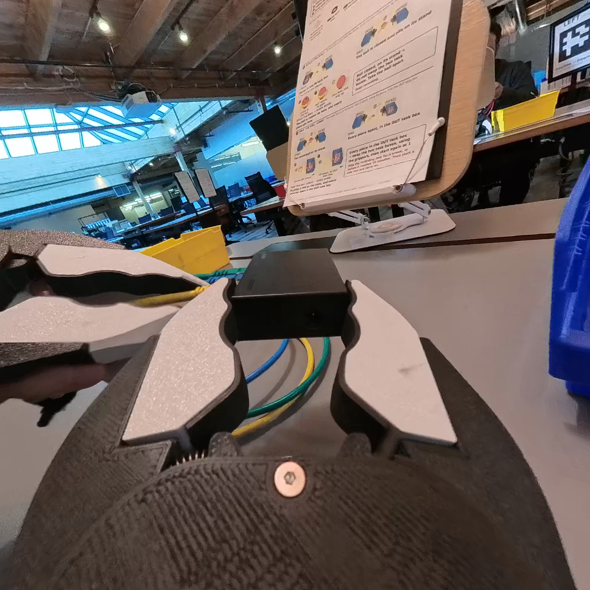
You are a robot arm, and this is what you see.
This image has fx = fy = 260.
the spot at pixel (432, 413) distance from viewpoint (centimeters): 7
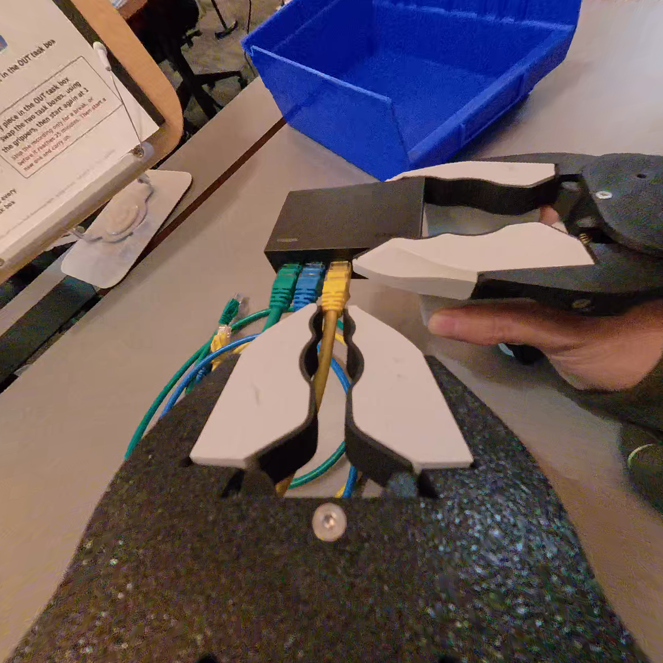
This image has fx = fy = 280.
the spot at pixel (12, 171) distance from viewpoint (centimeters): 28
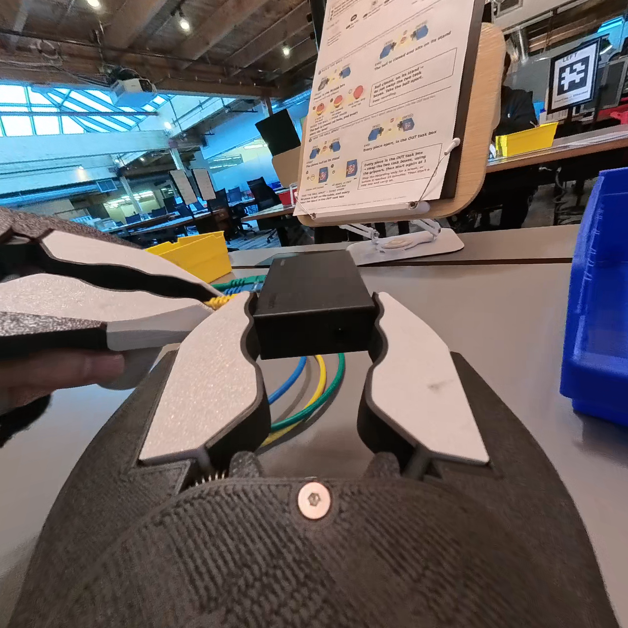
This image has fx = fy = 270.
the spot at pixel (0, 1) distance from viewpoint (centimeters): 302
